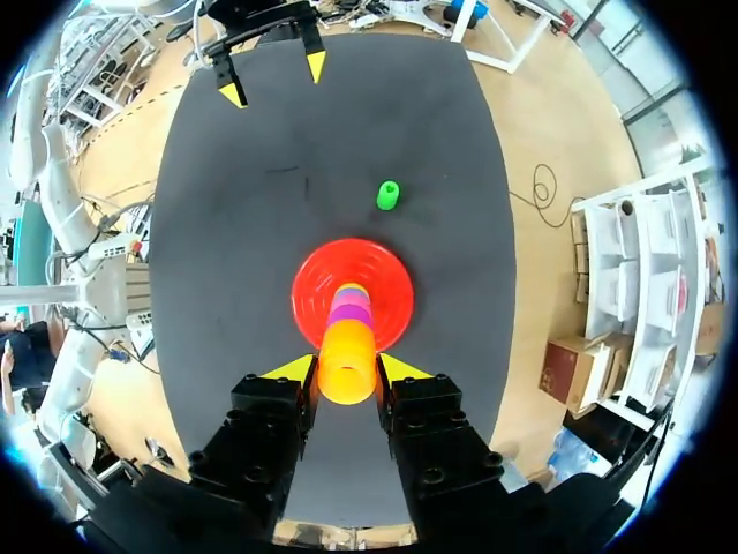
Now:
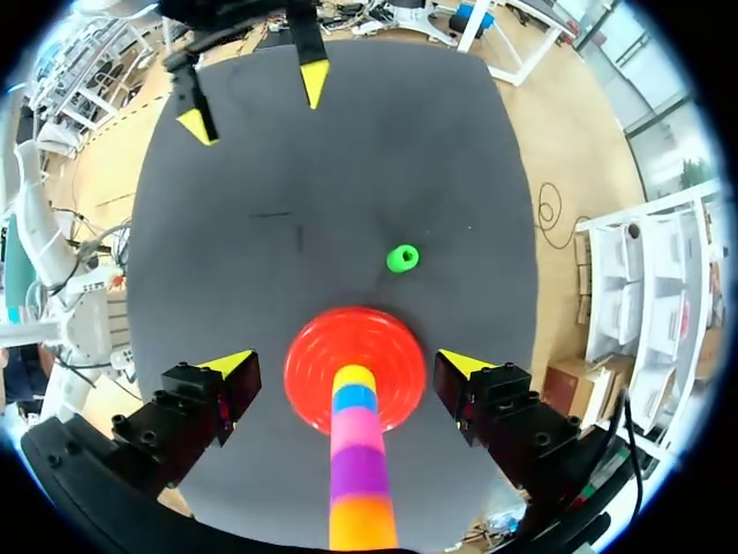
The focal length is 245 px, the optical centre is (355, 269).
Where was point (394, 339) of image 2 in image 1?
[384, 263]
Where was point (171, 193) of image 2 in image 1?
[193, 158]
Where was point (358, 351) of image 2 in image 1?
[353, 273]
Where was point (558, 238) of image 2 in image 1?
[554, 217]
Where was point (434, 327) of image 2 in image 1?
[419, 257]
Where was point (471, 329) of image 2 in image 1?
[453, 261]
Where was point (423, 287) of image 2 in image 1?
[408, 223]
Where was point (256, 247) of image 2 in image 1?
[269, 194]
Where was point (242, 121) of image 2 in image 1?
[257, 99]
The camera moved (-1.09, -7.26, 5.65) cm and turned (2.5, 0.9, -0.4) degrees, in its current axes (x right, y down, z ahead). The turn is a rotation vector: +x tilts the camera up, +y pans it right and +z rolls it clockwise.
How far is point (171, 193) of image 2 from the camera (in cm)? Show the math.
Same point in image 1: (193, 158)
Lens distortion: too large to triangulate
Depth by eye ≈ 29.9 cm
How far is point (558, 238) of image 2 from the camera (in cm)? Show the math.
Same point in image 1: (554, 217)
Lens distortion: too large to triangulate
Depth by eye ≈ 100.8 cm
